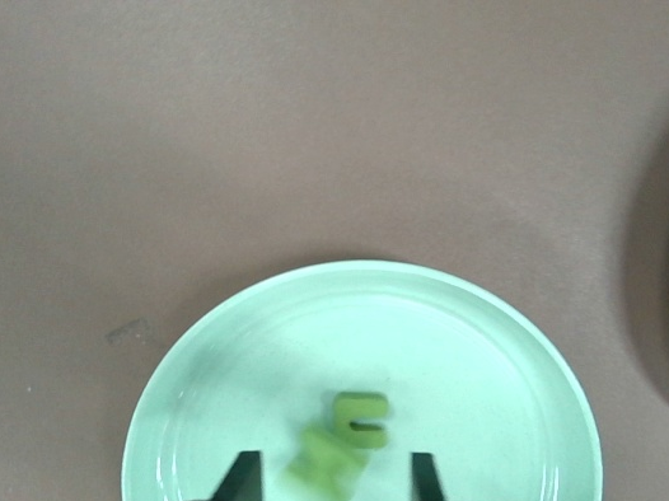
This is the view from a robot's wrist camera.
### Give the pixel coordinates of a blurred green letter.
323,466

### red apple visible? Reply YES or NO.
NO.

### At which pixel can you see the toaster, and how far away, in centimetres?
The camera can't see the toaster from here.

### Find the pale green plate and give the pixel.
501,368

